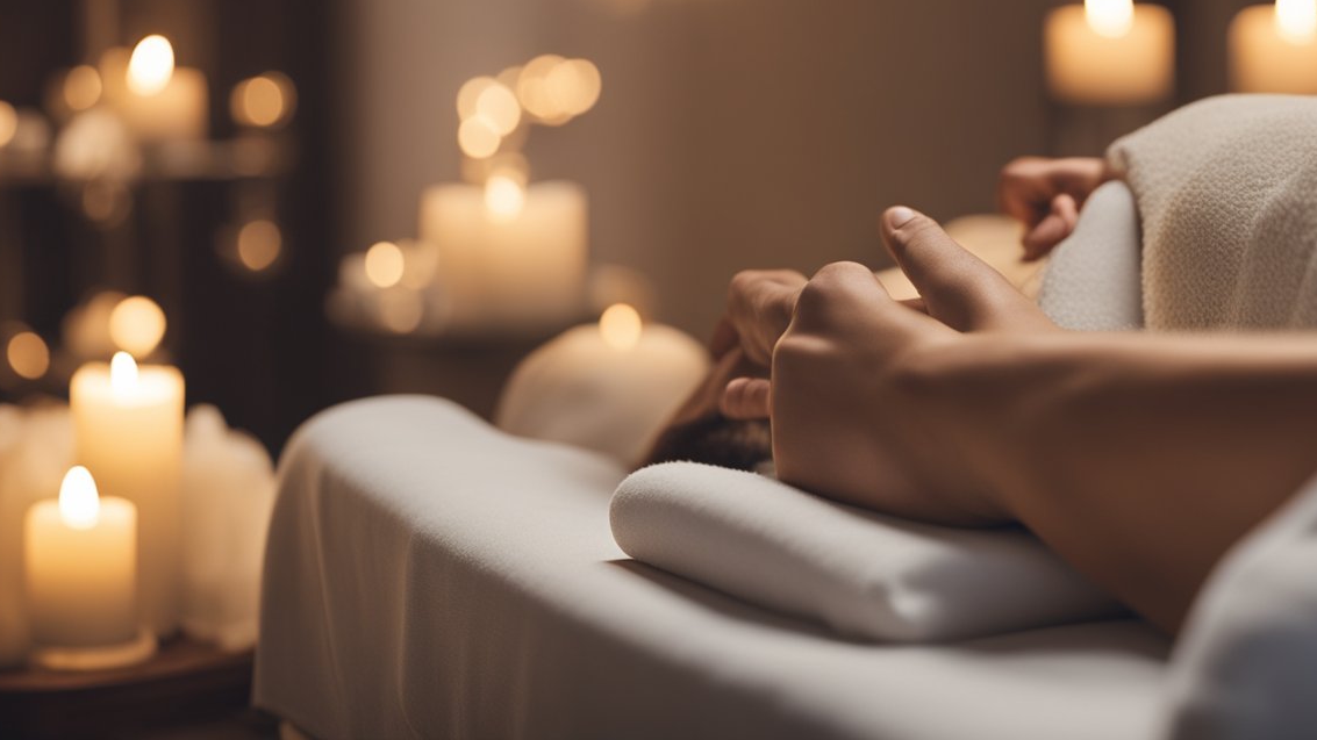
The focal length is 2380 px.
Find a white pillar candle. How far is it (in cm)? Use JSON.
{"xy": [136, 465], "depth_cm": 152.3}
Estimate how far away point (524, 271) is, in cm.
226.3
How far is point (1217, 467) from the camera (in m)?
0.979
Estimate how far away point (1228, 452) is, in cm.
97.4
